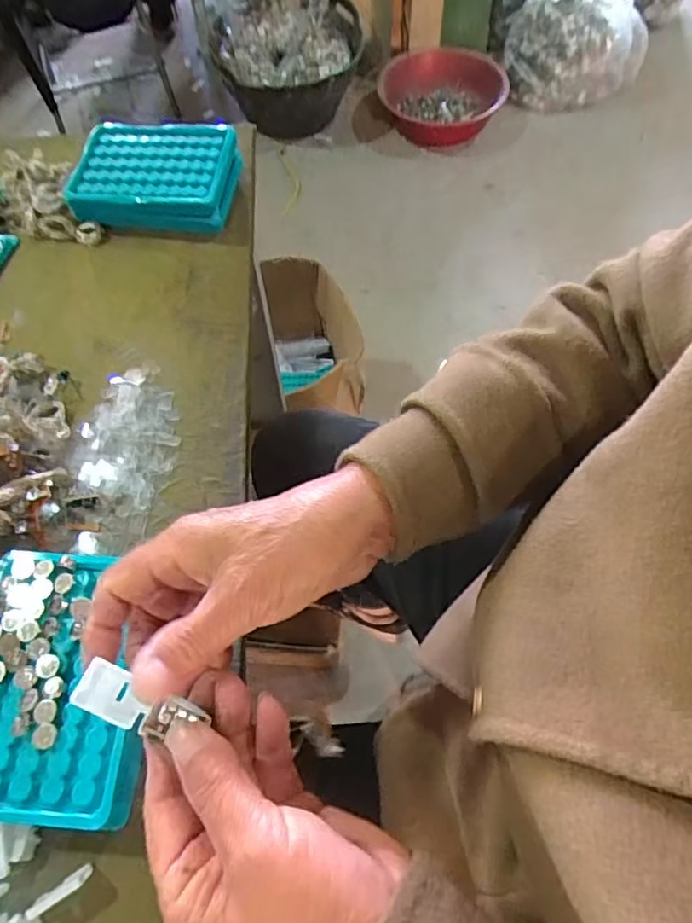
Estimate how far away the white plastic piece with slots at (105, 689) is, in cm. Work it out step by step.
Edges: (80, 678), (148, 712)
True size ~ 3.1 cm
Size in pixels = sqrt((148 - 80)**2 + (712 - 678)**2) = 76 px
Focal length ~ 580 px
Distance from the camera = focal length * true size / size in pixels = 580 * 3.1 / 76 = 23.7 cm
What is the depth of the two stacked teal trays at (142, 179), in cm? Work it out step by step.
Edges: (66, 180), (239, 182)
True size ~ 15.1 cm
Size in pixels = sqrt((239 - 66)**2 + (182 - 180)**2) = 173 px
Distance from the camera = focal length * true size / size in pixels = 580 * 15.1 / 173 = 50.6 cm
